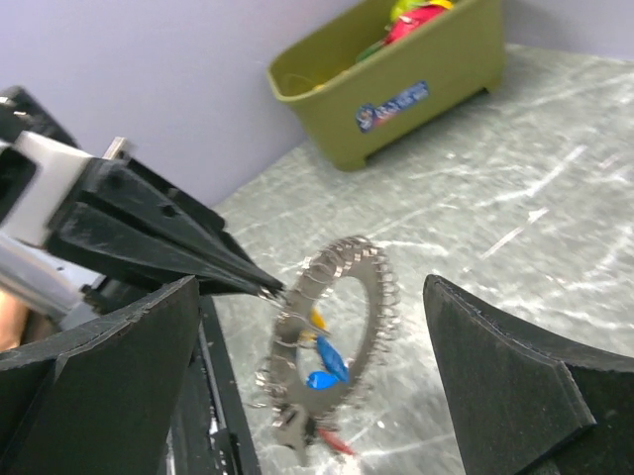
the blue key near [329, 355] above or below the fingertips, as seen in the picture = below
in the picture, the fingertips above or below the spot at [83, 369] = above
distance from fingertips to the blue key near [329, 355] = 5 inches
